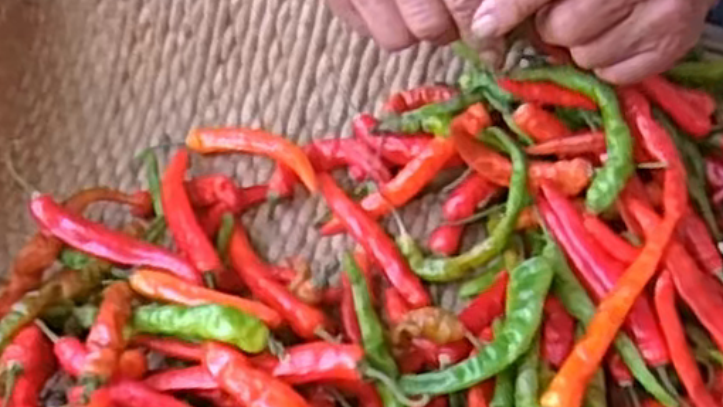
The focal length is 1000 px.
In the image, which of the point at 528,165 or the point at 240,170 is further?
the point at 240,170

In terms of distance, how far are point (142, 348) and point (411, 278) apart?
14.2 cm

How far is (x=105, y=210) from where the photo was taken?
1.946ft

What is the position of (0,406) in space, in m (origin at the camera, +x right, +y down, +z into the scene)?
(-0.164, 0.092, 0.466)

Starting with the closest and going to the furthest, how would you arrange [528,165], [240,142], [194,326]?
[194,326]
[528,165]
[240,142]

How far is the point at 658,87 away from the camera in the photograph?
49.4cm

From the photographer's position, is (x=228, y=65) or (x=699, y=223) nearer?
(x=699, y=223)

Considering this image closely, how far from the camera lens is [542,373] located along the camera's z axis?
459mm

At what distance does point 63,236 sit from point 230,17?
0.542 ft

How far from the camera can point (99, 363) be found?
0.451 metres

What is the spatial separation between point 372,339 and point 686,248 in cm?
16.5

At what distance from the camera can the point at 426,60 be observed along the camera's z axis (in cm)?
59.2

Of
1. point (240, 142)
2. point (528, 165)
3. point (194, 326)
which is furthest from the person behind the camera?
point (240, 142)

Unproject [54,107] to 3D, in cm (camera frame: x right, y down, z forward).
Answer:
(-18.9, -6.0, 62.2)

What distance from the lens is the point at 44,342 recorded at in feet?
1.602

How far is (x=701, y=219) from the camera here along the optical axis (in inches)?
19.93

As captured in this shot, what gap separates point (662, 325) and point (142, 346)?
0.251 m

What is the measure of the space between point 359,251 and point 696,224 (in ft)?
0.581

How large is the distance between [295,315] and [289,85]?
0.166 metres

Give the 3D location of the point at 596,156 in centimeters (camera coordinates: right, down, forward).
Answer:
(11.9, -2.4, 50.7)

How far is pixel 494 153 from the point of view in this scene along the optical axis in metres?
0.524

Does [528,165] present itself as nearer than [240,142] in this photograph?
Yes

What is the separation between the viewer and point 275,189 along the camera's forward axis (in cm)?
57.3
